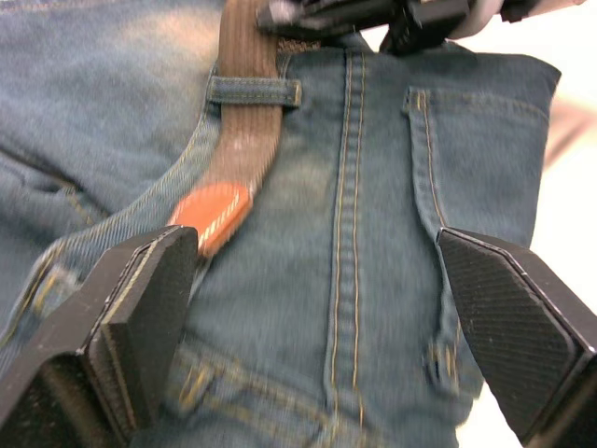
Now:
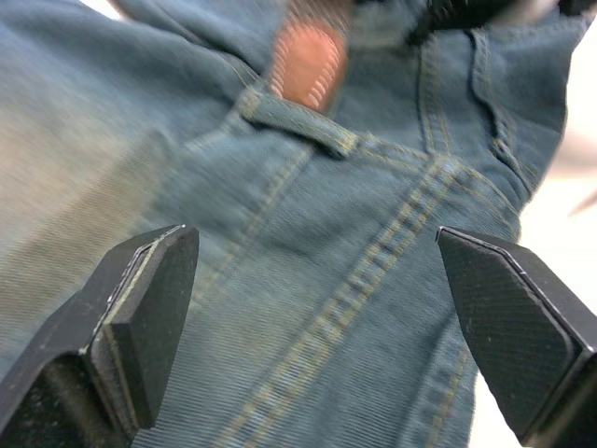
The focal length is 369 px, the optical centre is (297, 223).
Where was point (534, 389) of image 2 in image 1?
on the gripper
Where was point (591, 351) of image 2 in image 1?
on the gripper
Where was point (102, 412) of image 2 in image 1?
on the gripper
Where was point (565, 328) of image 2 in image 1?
on the gripper
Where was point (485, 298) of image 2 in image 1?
on the gripper
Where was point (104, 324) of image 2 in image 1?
on the gripper
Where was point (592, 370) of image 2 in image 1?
on the gripper
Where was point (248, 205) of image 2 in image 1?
hidden
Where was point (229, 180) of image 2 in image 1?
hidden
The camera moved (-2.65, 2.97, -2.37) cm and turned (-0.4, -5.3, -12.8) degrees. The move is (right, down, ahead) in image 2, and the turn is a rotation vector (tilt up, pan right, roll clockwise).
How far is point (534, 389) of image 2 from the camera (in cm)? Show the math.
Match in image 1: it moves with the camera, so can't triangulate
Estimated depth: about 6.4 cm
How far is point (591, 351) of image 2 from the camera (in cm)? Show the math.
Match in image 1: it moves with the camera, so can't triangulate
Estimated depth: about 5.4 cm
